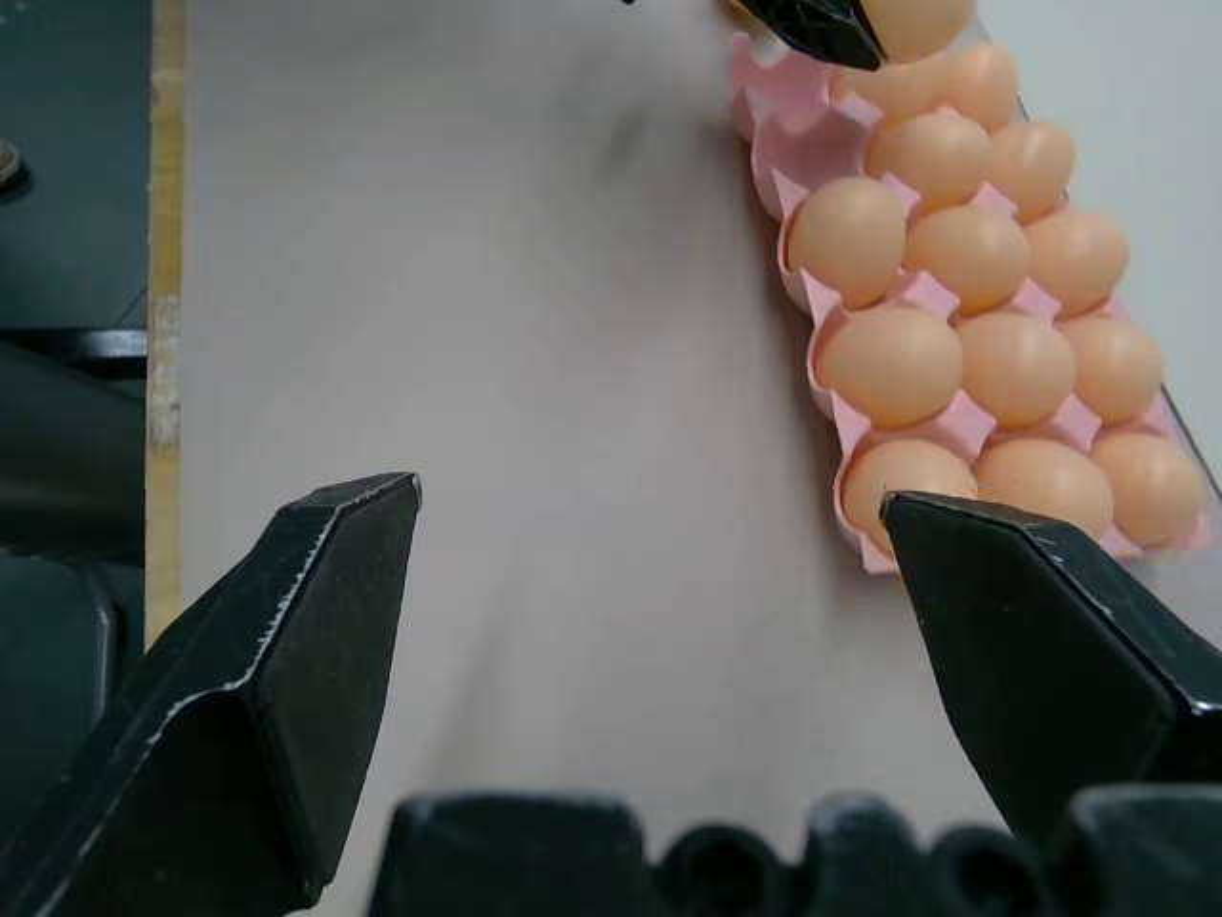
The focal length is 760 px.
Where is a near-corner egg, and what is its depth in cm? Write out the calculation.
Pixel: (923, 467)
Opposite edges: (851, 521), (950, 453)
Span in pixels = sqrt((950 - 851)^2 + (521 - 453)^2) = 120 px
Physical span ≈ 3.6 cm
Distance from the camera = focal length * physical span / span in pixels = 760 * 3.6 / 120 = 22.8 cm
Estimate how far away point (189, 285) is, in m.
0.233
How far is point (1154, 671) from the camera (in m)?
0.059
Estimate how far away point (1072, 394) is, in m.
0.257
